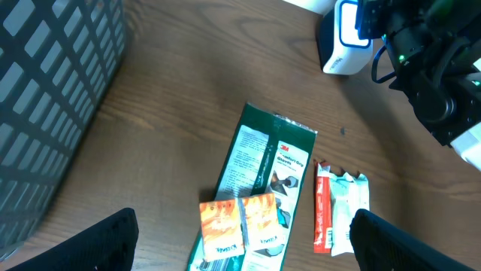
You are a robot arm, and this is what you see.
> Viewing this photo on a small screen that starts at the top and scrolls down, which of the green packet near (266, 162) or the red packet near (323, 234) comes into view first?
the green packet
> Which side of centre would the red packet near (323, 234) appear on in a copy of this photo wrongly mirrored left-to-right once, right or left?
left
